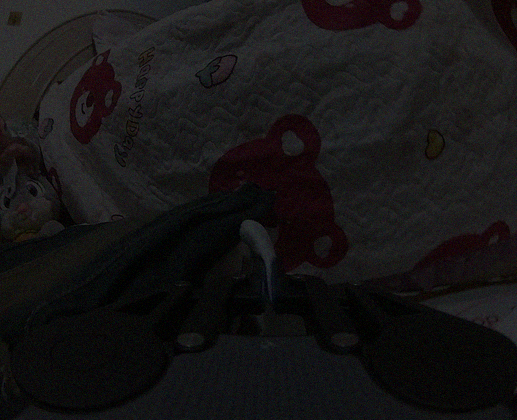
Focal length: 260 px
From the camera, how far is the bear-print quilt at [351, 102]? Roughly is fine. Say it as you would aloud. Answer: three hundred twenty-six millimetres
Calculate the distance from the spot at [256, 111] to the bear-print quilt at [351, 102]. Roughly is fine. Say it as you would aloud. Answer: one hundred thirty-nine millimetres
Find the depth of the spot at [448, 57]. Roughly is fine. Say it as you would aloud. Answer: two hundred fifty-seven millimetres
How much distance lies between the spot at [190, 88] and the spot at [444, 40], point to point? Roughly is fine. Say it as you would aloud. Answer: four hundred seventeen millimetres
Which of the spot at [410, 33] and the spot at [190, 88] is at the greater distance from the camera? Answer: the spot at [190, 88]
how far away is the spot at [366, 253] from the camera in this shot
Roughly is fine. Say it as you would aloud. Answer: three hundred eighty-one millimetres
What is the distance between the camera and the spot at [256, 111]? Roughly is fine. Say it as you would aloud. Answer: three hundred seventy-four millimetres
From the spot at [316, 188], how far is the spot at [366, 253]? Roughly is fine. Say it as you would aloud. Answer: one hundred twenty-nine millimetres
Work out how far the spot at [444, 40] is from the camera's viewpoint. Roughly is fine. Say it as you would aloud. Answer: two hundred fifty-two millimetres
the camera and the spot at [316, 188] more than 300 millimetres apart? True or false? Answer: true
